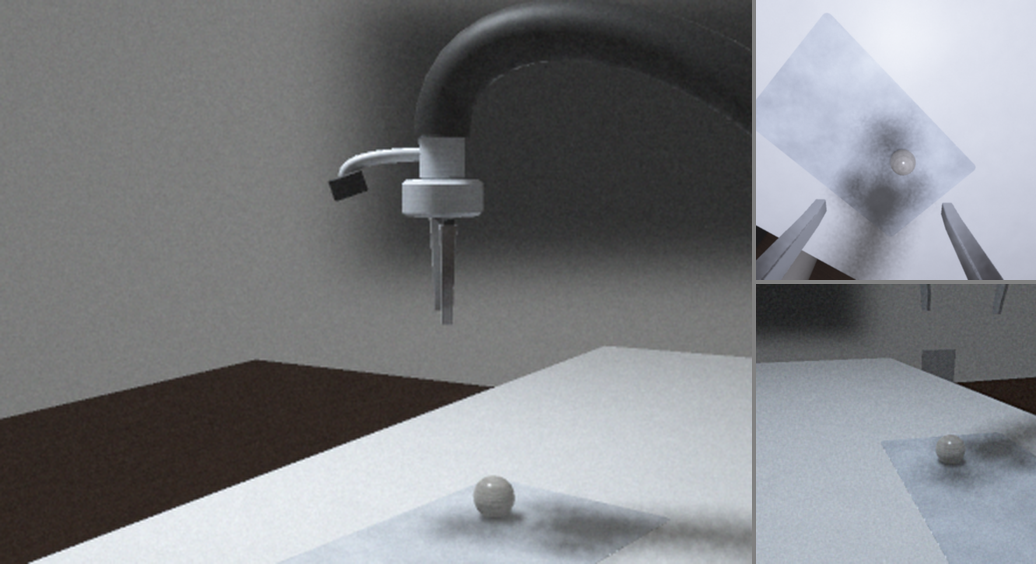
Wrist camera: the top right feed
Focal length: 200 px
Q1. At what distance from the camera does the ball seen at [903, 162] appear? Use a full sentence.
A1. The ball seen at [903, 162] is at a depth of 33.8 cm.

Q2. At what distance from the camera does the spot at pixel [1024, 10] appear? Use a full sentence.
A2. The spot at pixel [1024, 10] is at a depth of 30.9 cm.

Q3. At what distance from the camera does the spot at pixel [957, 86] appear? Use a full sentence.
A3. The spot at pixel [957, 86] is at a depth of 34.4 cm.

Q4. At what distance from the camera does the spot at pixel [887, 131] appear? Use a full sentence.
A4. The spot at pixel [887, 131] is at a depth of 36.7 cm.

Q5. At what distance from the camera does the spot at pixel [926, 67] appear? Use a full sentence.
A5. The spot at pixel [926, 67] is at a depth of 33.4 cm.

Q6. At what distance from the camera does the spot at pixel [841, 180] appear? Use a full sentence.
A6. The spot at pixel [841, 180] is at a depth of 39.7 cm.

